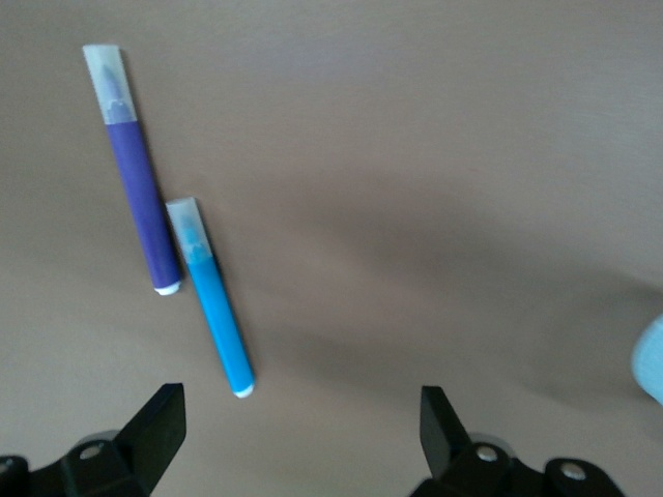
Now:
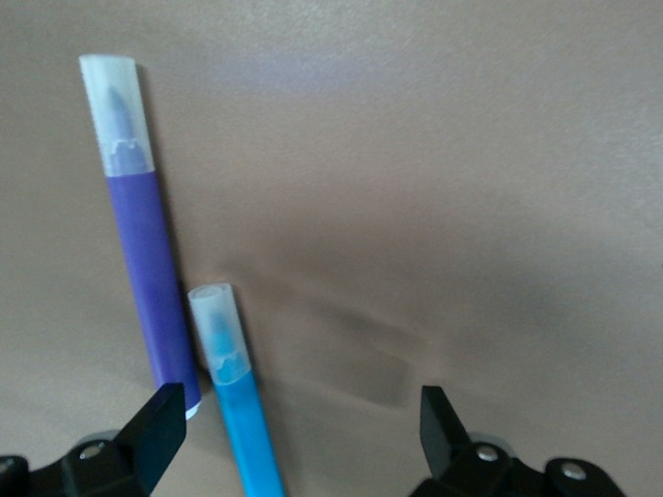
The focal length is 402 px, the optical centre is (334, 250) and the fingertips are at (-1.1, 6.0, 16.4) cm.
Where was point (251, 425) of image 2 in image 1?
[216, 297]
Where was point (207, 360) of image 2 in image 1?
[181, 247]
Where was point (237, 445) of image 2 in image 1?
[208, 312]
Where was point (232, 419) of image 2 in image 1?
[201, 290]
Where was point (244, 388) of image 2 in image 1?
[209, 268]
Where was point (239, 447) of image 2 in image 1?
[210, 314]
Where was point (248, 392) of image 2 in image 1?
[212, 272]
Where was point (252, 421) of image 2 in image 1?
[216, 295]
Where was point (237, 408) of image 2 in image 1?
[204, 282]
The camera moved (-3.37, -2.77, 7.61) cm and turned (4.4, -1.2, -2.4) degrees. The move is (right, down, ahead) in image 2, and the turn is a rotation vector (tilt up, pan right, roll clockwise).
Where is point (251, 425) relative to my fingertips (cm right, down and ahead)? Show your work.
Match in image 1: (216, 297)
Lens distortion: small
Without the rotation = (216, 297) rotated by (-4.4, 1.2, 2.4) degrees = (221, 323)
Disparity in y = 323 - 425 = -102 px
Pixels from centre = 323 - 250 = 73 px
Depth = (focal length * move down - pixels from centre * move ahead) / disparity = (402 * (-2.77) - 73 * 7.61) / (-102) = (-1113.54 - 555.53) / (-102) = -1669.07 / (-102) = 16.4 cm
Right of the camera = (x - centre x) * depth / focal length = (251 - 334) * 16.4 / 402 = -3.4 cm
Down from the camera = (y - centre y) * depth / focal length = (425 - 250) * 16.4 / 402 = 7.1 cm
From the fingertips = (right, down, depth) - fingertips = (-3.4, 7.1, 16.4) - (-1.1, 6.0, 16.4) = (-2.3, 1.1, 0.0) cm
Between the fingers? maybe
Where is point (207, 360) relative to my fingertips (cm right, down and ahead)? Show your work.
Match in image 1: (181, 247)
Lens distortion: small
Without the rotation = (181, 247) rotated by (-4.4, 1.2, 2.4) degrees = (190, 272)
Disparity in y = 272 - 360 = -88 px
Pixels from centre = 272 - 250 = 22 px
Depth = (focal length * move down - pixels from centre * move ahead) / disparity = (402 * (-2.77) - 22 * 7.61) / (-88) = (-1113.54 - 167.42) / (-88) = -1280.96 / (-88) = 14.6 cm
Right of the camera = (x - centre x) * depth / focal length = (207 - 334) * 14.6 / 402 = -4.6 cm
Down from the camera = (y - centre y) * depth / focal length = (360 - 250) * 14.6 / 402 = 4.0 cm
From the fingertips = (right, down, depth) - fingertips = (-4.6, 4.0, 14.6) - (-1.1, 6.0, 16.4) = (-3.5, -2.0, -1.8) cm
Between the fingers? no
